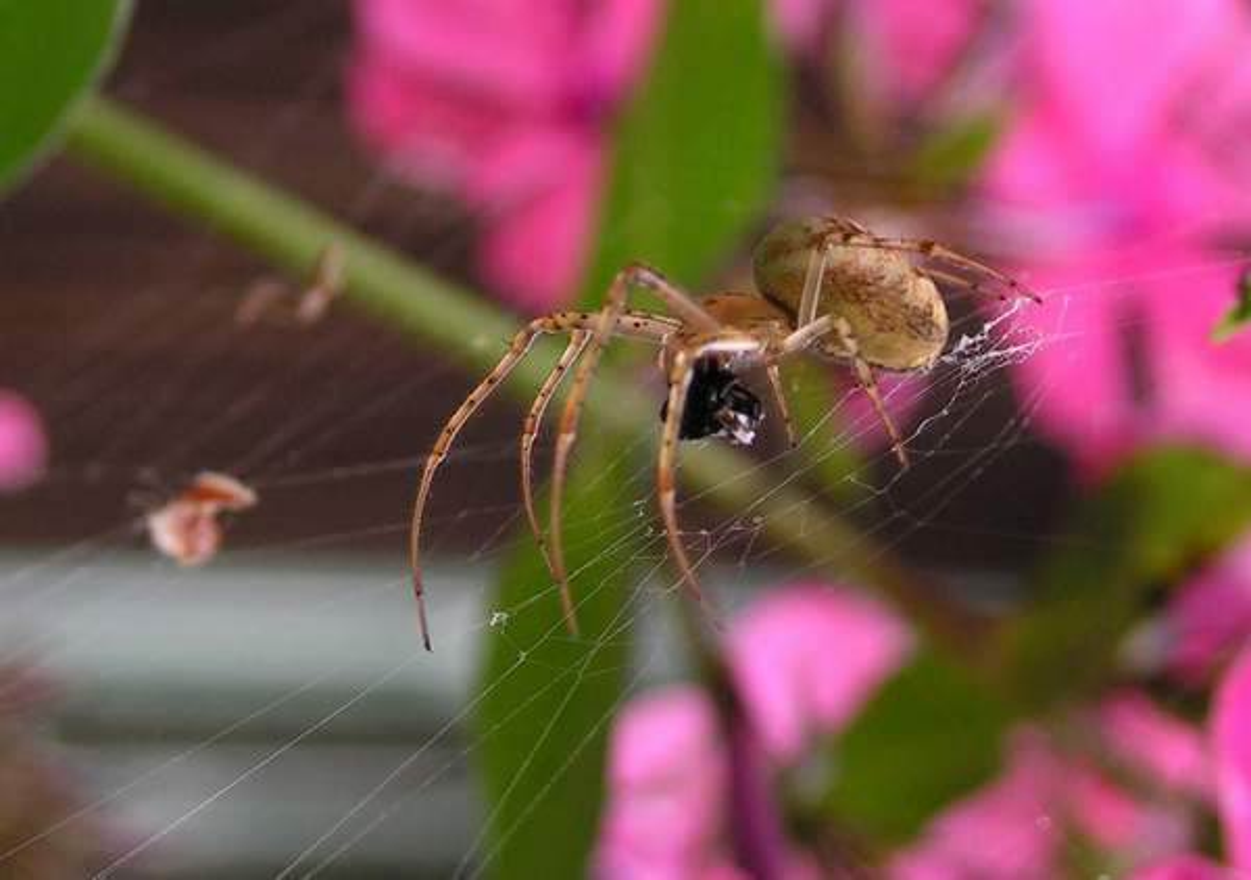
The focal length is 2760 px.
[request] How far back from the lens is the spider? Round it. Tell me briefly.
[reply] About 0.08 metres from the camera.
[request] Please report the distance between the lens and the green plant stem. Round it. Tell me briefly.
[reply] The green plant stem sits about 0.13 metres away.
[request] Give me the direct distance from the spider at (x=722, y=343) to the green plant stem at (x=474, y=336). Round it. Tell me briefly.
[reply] Straight line: 0.05 metres.
